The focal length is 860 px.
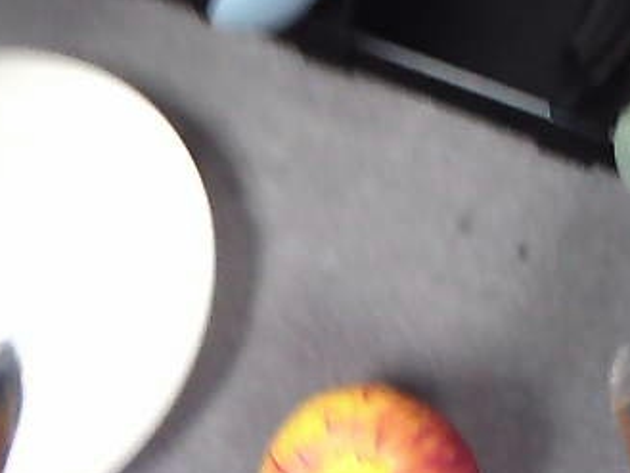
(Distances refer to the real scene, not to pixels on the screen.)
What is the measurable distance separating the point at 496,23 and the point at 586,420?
16.6cm

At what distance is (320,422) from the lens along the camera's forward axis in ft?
0.85

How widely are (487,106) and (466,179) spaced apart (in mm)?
30

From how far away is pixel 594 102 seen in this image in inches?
12.65

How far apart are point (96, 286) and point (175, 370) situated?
0.06 meters

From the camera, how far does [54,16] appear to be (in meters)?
0.40

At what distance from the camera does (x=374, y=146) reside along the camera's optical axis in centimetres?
35.6

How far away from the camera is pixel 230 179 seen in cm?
36.0

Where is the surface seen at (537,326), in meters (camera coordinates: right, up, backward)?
(0.083, -0.033, -0.322)

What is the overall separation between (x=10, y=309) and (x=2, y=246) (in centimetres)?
2.8

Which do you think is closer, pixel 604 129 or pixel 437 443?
pixel 437 443

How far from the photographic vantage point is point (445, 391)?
0.32 m

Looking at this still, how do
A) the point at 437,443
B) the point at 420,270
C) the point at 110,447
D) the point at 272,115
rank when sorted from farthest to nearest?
the point at 272,115 > the point at 420,270 > the point at 110,447 > the point at 437,443

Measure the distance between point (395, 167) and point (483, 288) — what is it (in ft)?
0.20

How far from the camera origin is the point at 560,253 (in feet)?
1.08

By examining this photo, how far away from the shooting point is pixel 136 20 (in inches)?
15.56

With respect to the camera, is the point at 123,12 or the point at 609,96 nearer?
the point at 609,96

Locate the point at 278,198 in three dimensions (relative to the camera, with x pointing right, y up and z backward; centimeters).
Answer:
(-1.5, 1.6, -35.4)

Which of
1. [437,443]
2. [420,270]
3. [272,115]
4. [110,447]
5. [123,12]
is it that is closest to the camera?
[437,443]

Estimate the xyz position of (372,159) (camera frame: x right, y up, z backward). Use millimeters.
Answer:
(24, 32, -354)

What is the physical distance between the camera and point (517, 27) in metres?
0.36

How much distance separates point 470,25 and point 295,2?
0.11 metres

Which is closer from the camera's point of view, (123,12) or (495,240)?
(495,240)
